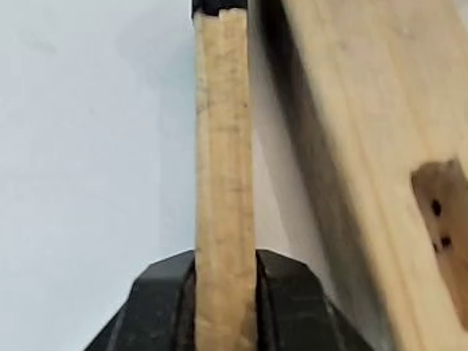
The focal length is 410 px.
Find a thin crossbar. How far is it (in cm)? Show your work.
Location: (223, 178)
Opposite edges: (195, 220), (253, 218)
Span in the image = sqrt((253 - 195)^2 + (220 - 218)^2) = 58 px
Physical span: about 1.1 cm
Distance from the camera = focal length * physical span / span in the image = 410 * 1.1 / 58 = 7.8 cm
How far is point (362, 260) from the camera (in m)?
0.080
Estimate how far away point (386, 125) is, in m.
0.084
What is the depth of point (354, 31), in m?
0.091
